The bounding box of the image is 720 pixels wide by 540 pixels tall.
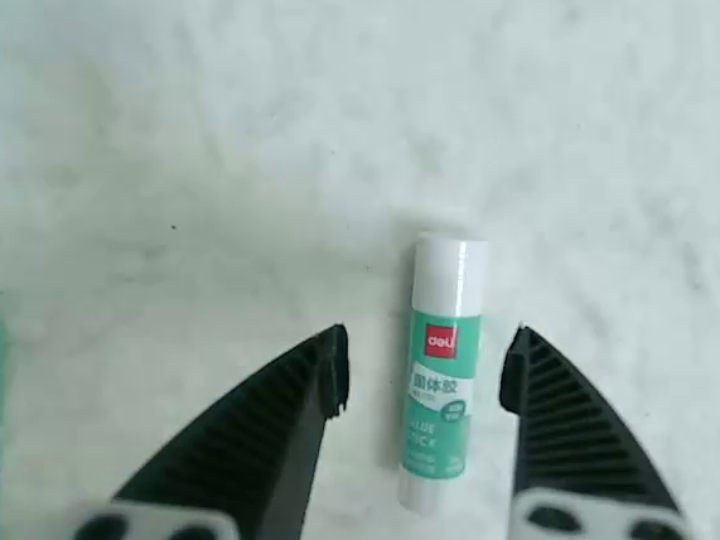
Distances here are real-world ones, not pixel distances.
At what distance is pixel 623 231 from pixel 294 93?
0.376 ft

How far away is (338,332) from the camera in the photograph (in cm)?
13.3

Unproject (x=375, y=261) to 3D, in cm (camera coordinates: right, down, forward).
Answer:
(0.5, -0.3, 18.8)

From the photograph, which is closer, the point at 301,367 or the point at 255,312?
the point at 301,367

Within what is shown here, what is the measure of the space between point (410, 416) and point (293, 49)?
12.4cm

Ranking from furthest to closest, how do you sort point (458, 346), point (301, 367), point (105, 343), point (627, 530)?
point (105, 343)
point (458, 346)
point (301, 367)
point (627, 530)

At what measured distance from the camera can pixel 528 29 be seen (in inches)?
6.89

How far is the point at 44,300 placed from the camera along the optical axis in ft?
0.688

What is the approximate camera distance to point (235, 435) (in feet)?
0.332

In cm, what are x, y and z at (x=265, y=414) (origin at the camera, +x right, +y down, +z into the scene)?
(-1.8, 2.7, 10.8)

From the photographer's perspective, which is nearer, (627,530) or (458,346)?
(627,530)

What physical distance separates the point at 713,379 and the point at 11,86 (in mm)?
256

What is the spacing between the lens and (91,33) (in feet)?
0.653

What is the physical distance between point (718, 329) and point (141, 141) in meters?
0.197

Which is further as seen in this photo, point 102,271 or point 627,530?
point 102,271

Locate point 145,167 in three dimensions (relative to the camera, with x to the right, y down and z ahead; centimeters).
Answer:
(-7.4, -3.5, 19.9)

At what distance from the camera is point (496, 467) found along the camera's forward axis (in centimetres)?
18.8

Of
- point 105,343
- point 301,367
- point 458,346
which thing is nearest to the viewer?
point 301,367

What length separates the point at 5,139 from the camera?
207mm

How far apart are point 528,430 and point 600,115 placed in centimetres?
11.2

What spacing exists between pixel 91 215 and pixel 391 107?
111 millimetres

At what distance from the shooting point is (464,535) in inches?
7.56

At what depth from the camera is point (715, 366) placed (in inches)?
6.84
